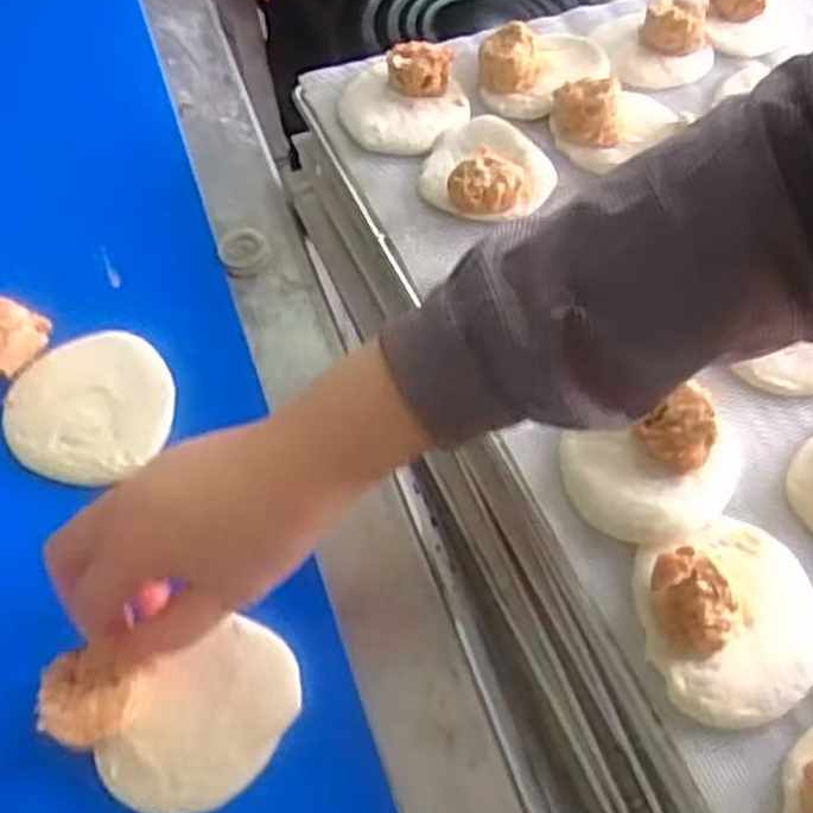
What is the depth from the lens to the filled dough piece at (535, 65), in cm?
63.6
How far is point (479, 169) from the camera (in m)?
0.55
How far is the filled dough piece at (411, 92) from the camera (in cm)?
60.1
